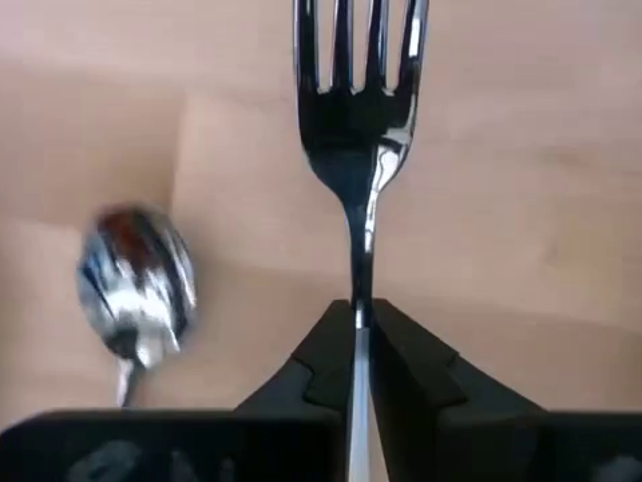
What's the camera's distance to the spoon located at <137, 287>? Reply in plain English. Depth: 114mm.
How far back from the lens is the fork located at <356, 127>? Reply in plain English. It's about 94mm away.
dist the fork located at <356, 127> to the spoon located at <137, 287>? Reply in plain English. Estimated: 70mm.
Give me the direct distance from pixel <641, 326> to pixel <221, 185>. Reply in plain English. I'd say 137mm.
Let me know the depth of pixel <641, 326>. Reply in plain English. It's 135mm away.
